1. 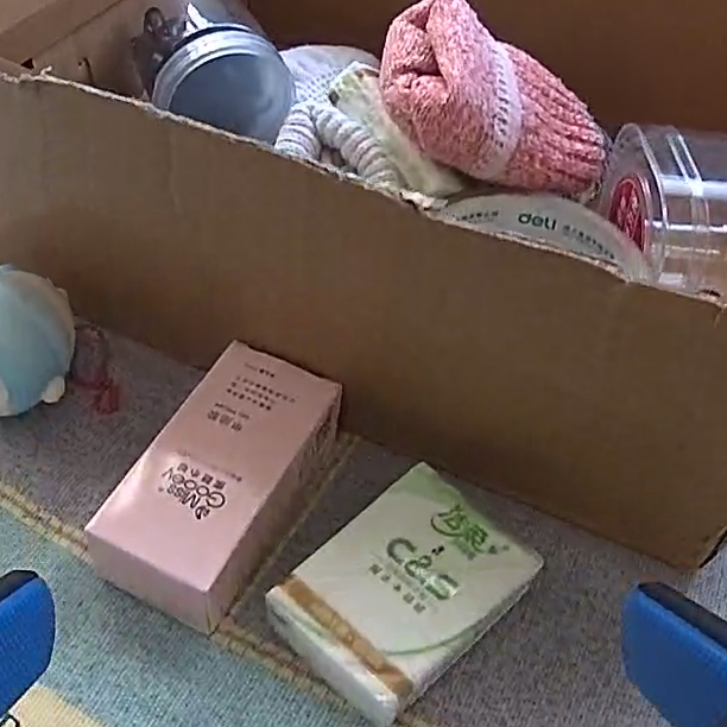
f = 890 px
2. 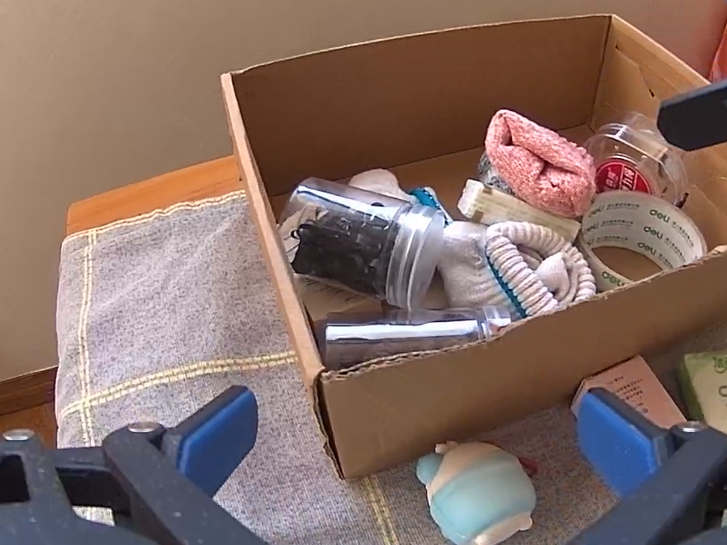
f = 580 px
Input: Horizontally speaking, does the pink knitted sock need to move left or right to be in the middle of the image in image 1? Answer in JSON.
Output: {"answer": "left"}
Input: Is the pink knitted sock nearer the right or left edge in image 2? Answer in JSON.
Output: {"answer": "right"}
